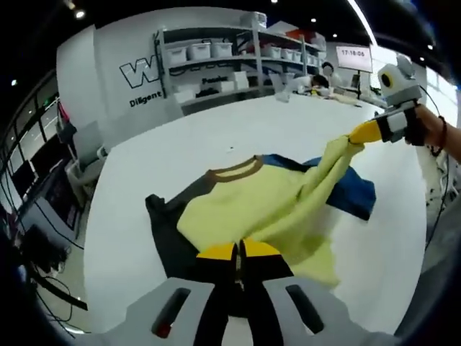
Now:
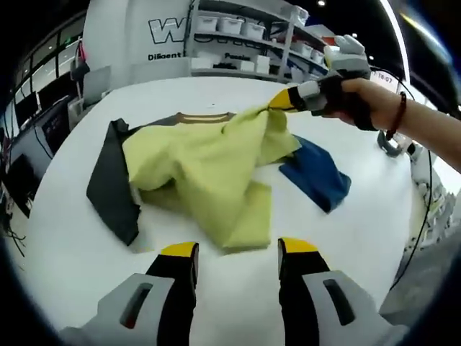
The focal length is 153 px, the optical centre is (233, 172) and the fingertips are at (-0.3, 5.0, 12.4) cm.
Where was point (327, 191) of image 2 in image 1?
[363, 202]
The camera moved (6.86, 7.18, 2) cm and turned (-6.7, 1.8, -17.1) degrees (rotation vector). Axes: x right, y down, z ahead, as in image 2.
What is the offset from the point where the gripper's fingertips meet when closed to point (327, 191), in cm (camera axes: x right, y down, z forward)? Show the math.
In image 1: (363, 202)
Lens distortion: too large to triangulate
Depth: about 20.0 cm
Right of the camera: about 14.2 cm
Down from the camera: about 2.8 cm
From the fingertips = (right, down, depth) - fingertips = (14.2, 2.8, 20.0) - (-0.3, 5.0, 12.4) = (14.5, -2.2, 7.6) cm
Is that point where the fingertips would close? no
